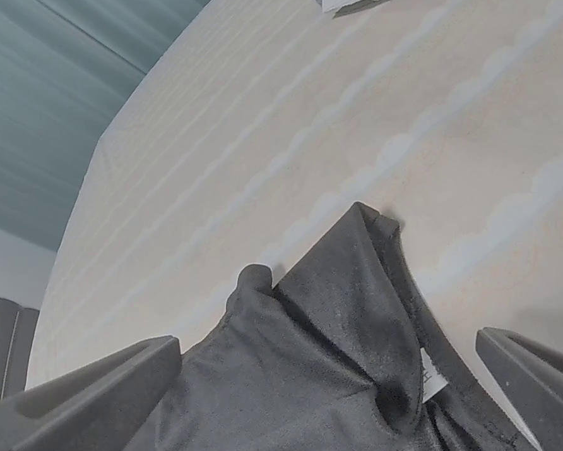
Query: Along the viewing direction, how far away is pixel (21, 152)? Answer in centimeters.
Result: I'd say 156.1 centimeters.
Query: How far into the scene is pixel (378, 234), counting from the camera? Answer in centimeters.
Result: 16.6 centimeters.
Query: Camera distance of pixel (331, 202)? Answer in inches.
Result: Close to 8.3 inches.
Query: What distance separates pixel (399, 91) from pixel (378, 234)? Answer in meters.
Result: Just about 0.105 meters.
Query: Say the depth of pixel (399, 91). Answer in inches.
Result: Looks like 7.9 inches.
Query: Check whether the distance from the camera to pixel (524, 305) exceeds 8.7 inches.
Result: No.
